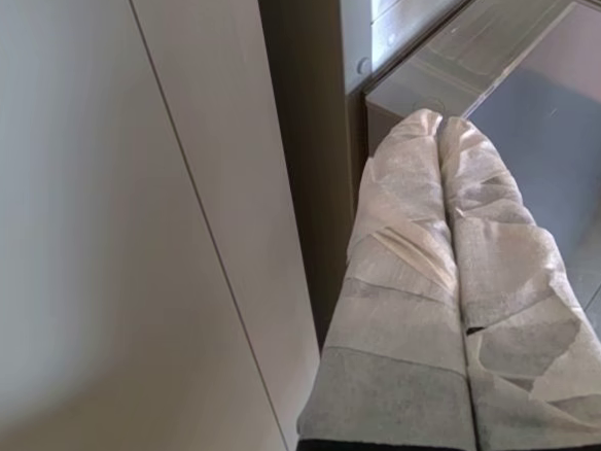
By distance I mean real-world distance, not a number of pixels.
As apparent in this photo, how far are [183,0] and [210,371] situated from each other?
0.260 metres

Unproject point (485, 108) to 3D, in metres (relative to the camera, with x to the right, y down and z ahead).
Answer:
(0.112, -0.070, 0.385)

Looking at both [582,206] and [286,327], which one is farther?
[582,206]

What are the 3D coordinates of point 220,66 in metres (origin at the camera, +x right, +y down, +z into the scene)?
(-0.035, -0.073, 0.305)

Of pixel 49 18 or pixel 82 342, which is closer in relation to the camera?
pixel 49 18

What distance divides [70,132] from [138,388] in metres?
0.180

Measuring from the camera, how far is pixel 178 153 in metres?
0.312

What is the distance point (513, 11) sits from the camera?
1.357 ft

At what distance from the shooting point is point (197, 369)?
43.1cm

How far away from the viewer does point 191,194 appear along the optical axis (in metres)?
0.334

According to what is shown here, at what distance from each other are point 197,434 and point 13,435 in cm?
17.6

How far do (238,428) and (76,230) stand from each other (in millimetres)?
301

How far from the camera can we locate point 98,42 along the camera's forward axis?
0.243m

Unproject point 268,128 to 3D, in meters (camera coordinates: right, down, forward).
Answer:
(-0.016, -0.053, 0.363)

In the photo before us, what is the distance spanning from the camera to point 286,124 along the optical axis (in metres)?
0.412

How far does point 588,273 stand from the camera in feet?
3.738

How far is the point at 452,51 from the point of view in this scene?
0.394 m

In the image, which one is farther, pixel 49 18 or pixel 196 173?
pixel 196 173

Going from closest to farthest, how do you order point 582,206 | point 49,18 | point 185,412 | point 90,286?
point 49,18, point 90,286, point 185,412, point 582,206

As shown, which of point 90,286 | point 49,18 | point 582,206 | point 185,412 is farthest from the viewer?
point 582,206

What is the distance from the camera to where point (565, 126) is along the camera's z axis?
0.589 meters

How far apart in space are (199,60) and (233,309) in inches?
7.45

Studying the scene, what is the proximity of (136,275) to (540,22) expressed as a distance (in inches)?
11.51
